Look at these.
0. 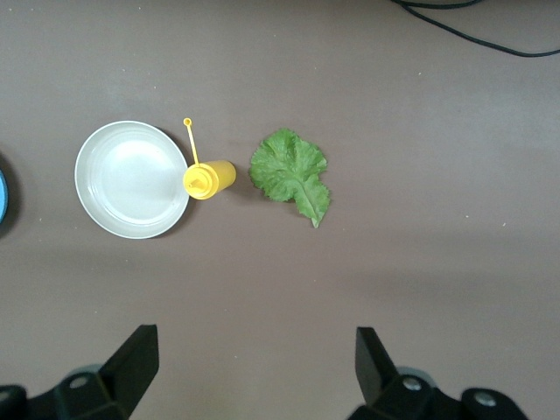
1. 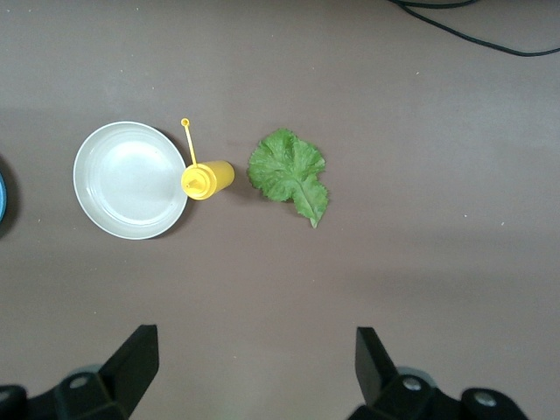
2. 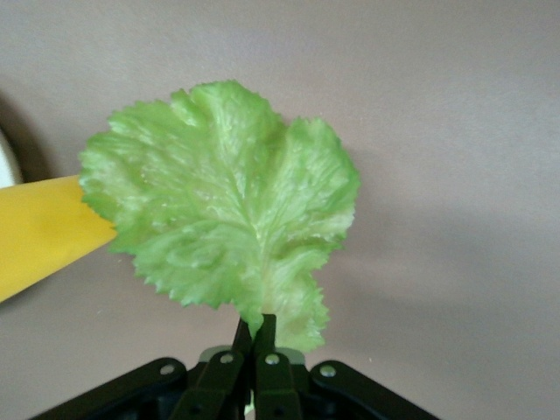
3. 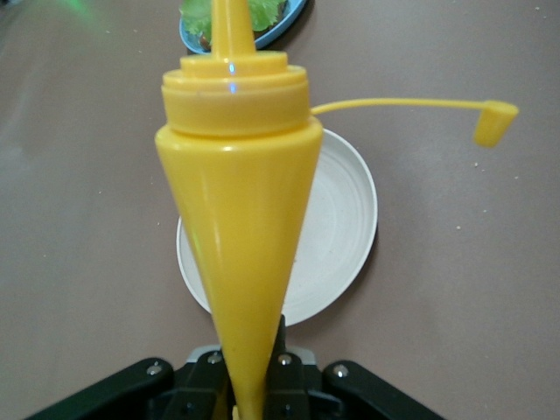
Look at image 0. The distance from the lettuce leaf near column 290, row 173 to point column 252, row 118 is 4.4 in.
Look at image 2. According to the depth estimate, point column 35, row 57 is 8.9 in from the camera.
